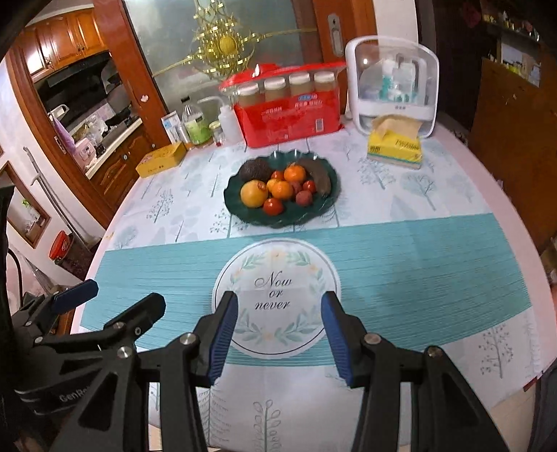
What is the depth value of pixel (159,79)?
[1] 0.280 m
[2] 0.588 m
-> 2
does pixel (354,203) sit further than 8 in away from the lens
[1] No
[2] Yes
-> 2
